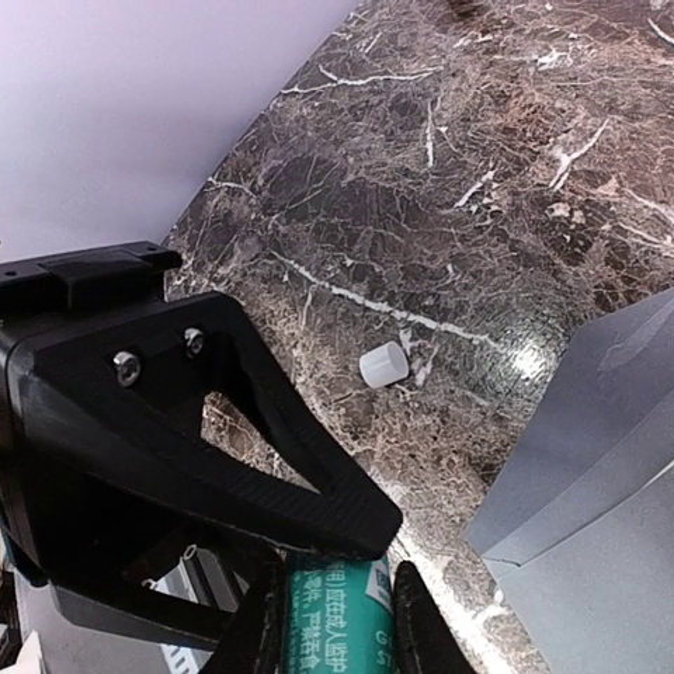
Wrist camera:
At what distance from the camera does the green-and-white glue stick appear?
3 inches.
How much is the distance from the small white cap at (384,365) to the green-and-white glue stick at (337,611)?
9 inches.
Does the small white cap have a width larger than 0.7 inches? Reply YES or NO.
YES.
